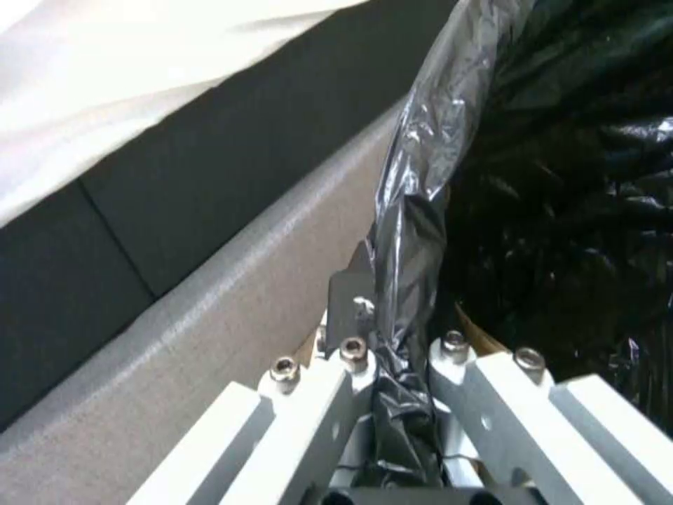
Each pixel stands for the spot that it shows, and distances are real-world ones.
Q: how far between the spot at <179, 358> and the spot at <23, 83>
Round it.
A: approximately 9 inches
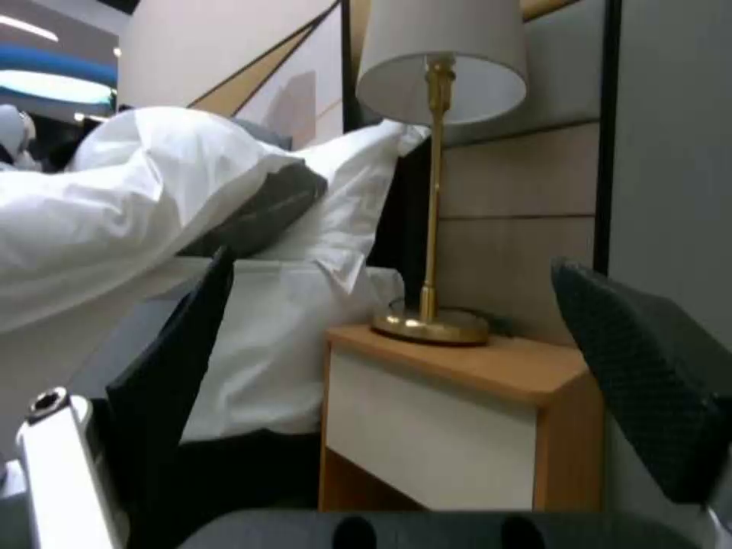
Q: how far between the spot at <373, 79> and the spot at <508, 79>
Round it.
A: approximately 10 inches
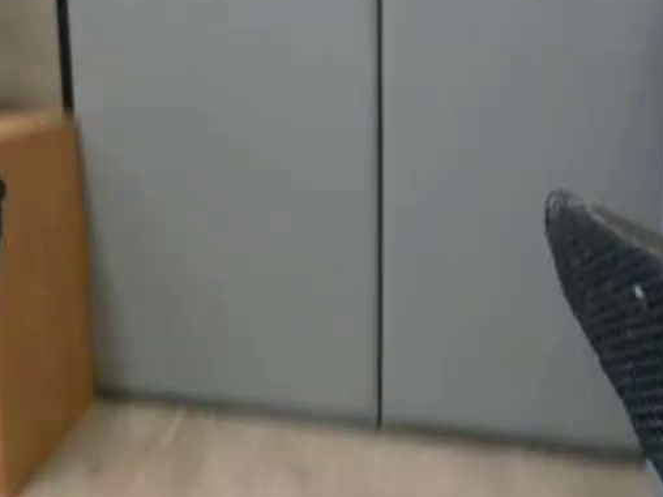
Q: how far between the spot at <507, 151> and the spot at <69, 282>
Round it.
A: approximately 29 inches
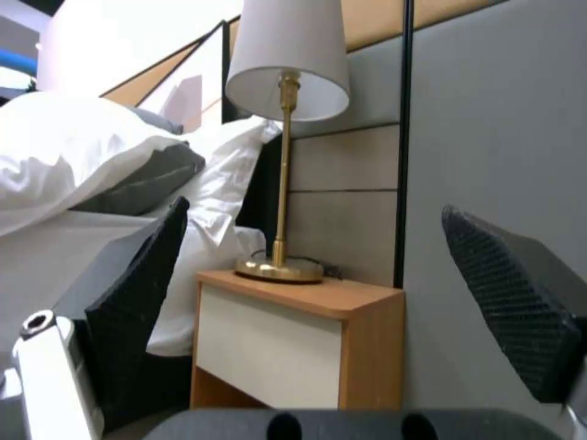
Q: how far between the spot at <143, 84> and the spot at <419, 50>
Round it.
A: approximately 56 inches
